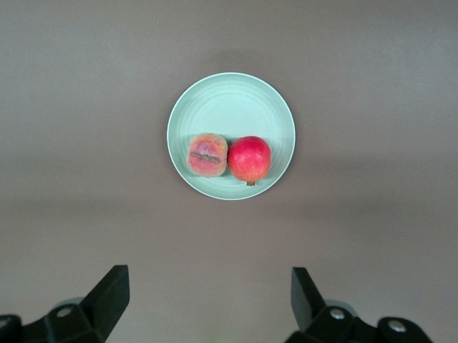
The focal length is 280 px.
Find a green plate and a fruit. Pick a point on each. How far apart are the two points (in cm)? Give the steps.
Green plate: at (232, 105), depth: about 49.0 cm
Fruit: at (248, 155), depth: about 45.0 cm
Offset across the image: about 9.5 cm
Depth offset = 49.0 - 45.0 = 4.0 cm
Total distance = sqrt(offset across the image^2 + depth offset^2) = sqrt(9.5^2 + 4.0^2) = 10.3 cm
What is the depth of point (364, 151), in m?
0.507
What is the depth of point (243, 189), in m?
0.518
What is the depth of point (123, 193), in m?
0.542
